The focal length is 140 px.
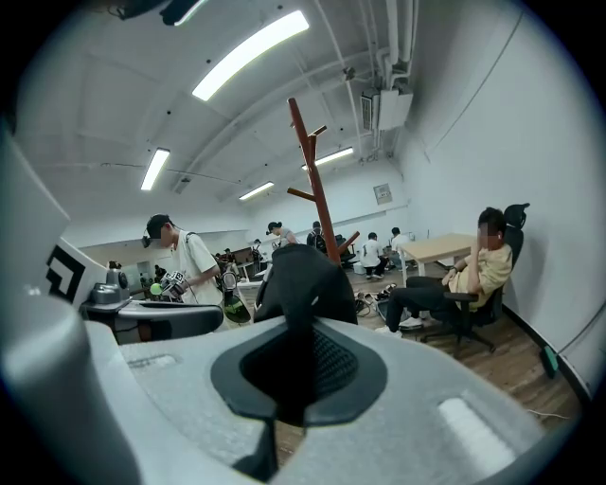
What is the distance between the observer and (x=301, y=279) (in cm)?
10.6

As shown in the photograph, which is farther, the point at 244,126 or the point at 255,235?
the point at 255,235

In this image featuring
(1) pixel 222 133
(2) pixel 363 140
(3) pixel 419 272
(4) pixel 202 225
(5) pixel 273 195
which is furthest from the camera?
(5) pixel 273 195

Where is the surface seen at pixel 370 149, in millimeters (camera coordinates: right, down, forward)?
(1886, -2679, 3505)

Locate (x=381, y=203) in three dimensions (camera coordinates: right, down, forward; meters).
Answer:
(2.337, -1.193, 4.042)

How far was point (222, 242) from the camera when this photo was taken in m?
4.898

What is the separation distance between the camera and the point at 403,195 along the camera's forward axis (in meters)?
3.797

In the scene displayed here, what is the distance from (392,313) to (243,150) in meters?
3.983

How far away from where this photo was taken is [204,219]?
4.033 meters

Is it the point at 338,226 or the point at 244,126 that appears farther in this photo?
the point at 338,226

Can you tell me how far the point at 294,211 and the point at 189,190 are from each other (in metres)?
3.517

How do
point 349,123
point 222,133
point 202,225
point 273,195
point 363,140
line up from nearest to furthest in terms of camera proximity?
point 222,133
point 349,123
point 363,140
point 202,225
point 273,195

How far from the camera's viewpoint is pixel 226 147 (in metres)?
2.391

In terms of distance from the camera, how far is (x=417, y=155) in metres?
2.370

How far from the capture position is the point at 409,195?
351.7 centimetres

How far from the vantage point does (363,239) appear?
14.280ft

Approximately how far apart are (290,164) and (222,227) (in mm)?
3096

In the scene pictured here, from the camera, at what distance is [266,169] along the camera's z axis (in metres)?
3.853

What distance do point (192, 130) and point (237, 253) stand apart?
4.335 meters

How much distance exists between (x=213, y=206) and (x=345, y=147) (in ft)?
14.820

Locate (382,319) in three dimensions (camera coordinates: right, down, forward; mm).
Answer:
(996, 1014, 1597)

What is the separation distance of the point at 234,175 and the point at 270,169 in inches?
42.64
